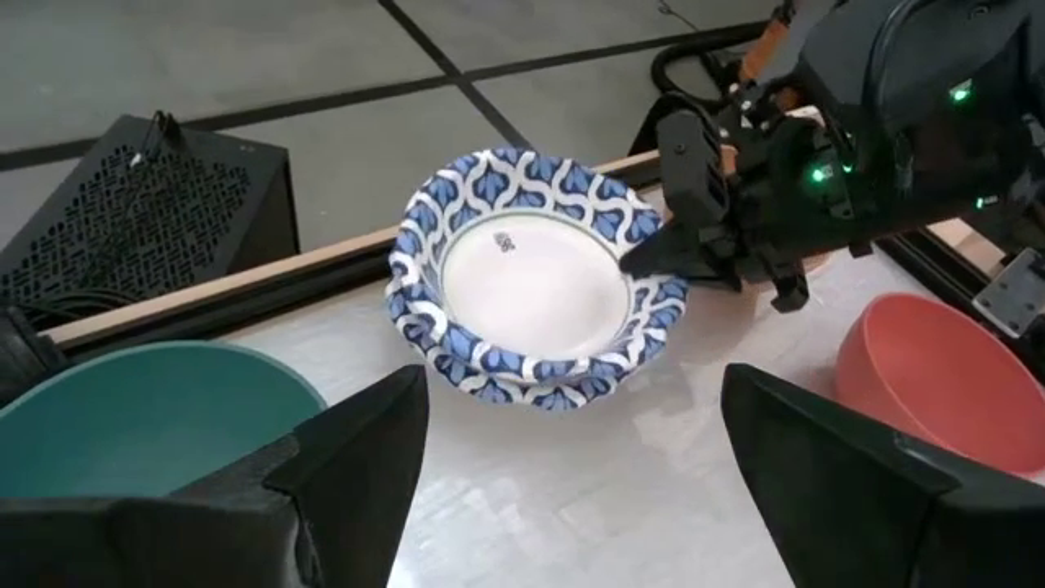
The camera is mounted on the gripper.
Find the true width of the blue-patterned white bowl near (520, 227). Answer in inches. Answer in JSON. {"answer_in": 7.3}
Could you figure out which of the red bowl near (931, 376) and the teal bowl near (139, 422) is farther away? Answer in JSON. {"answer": "red bowl"}
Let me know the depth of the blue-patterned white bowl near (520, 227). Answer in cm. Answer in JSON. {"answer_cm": 40.0}
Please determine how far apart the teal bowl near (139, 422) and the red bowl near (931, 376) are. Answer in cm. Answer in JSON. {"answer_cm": 57.4}
